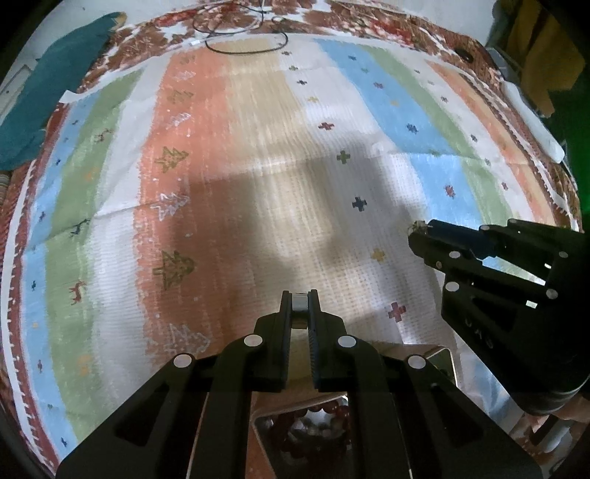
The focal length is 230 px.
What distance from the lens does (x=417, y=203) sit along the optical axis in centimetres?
23.2

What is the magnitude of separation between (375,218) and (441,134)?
0.233 metres

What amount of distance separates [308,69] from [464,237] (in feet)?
1.176

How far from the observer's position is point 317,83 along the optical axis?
0.291 m

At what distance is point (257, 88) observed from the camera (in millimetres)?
274

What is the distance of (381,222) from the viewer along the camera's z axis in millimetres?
221

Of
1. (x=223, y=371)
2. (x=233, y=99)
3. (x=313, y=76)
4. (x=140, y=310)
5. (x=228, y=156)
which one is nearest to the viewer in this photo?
(x=223, y=371)

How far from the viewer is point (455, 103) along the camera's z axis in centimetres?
35.4

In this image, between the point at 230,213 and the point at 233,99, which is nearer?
the point at 230,213

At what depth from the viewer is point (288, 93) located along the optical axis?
274 millimetres

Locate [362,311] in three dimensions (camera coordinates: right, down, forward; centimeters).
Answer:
(5.7, 6.2, 19.2)

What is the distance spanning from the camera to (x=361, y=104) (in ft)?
0.928

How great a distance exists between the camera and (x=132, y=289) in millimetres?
167

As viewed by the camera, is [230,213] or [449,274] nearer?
[449,274]

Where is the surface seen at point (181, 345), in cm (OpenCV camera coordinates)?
(-9.8, 8.5, 15.8)

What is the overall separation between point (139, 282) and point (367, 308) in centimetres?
21.3

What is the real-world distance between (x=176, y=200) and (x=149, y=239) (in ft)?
0.159
